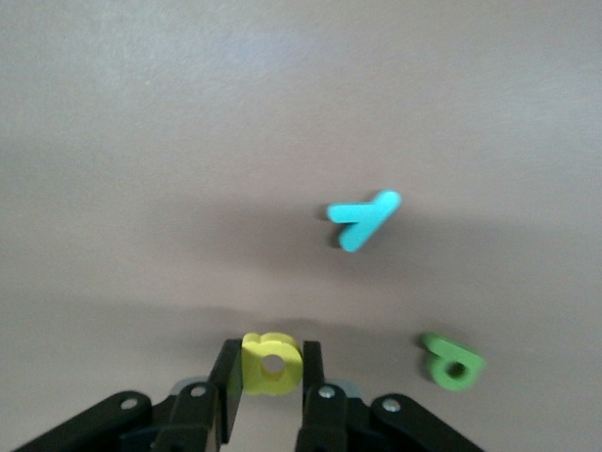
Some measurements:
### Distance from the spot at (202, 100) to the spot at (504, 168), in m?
0.147 m.

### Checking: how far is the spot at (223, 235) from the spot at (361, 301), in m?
0.078 m.

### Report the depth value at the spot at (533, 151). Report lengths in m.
0.182 m.

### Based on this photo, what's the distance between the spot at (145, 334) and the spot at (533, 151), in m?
0.213 m.

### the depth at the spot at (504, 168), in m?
0.183 m.

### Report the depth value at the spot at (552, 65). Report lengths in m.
0.174 m.

